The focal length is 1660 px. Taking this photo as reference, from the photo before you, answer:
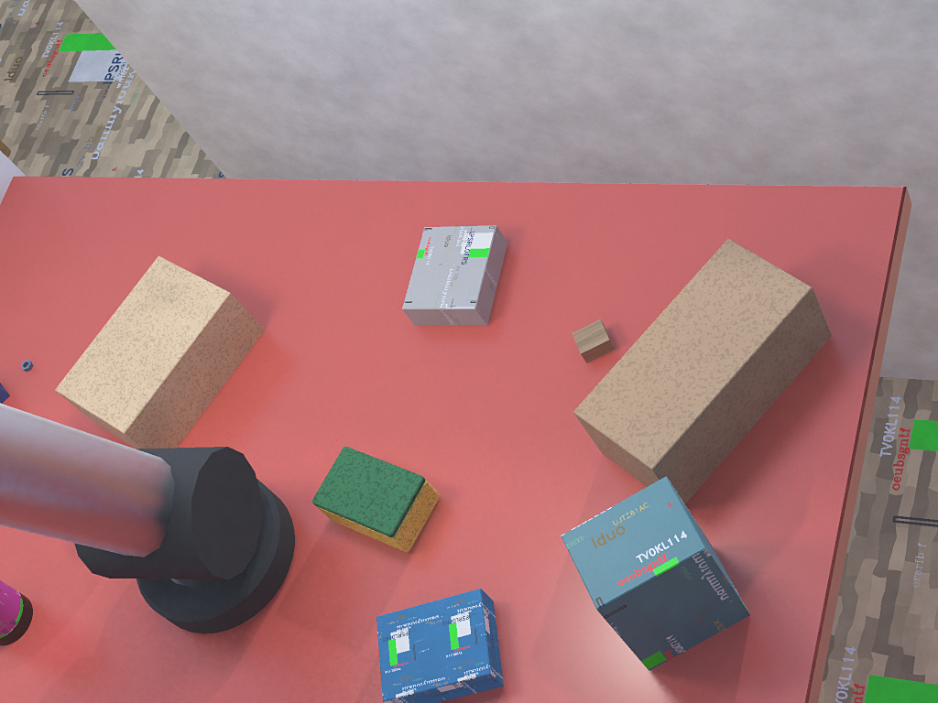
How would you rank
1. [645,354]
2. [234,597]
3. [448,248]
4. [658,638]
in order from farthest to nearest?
1. [448,248]
2. [234,597]
3. [645,354]
4. [658,638]

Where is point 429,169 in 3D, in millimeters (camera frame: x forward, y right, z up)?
(1994, -48, 219)

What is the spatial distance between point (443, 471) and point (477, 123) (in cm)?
61.3

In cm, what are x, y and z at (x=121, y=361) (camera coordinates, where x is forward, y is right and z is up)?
(148.6, -31.2, -0.9)

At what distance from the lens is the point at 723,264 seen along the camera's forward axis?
1.283 meters

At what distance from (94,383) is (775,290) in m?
0.617

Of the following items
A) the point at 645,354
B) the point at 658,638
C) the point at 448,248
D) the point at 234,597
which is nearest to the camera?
the point at 658,638

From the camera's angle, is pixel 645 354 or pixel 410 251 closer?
pixel 645 354

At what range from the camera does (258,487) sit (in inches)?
53.75

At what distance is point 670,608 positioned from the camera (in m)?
1.159

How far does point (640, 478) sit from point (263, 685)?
13.77 inches

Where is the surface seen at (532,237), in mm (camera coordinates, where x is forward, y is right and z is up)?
(1465, 56, 101)

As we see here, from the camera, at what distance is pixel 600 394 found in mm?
1266

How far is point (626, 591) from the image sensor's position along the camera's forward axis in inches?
44.09

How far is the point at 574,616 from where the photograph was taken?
1.266m

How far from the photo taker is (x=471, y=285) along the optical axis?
142.6 cm

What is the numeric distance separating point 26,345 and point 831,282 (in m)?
0.794

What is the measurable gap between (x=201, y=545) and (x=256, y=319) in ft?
1.032

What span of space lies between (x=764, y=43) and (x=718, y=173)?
0.246m

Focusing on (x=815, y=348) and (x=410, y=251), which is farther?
(x=410, y=251)

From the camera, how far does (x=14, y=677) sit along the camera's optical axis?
4.725 feet

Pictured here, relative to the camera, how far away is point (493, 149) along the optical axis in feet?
6.281
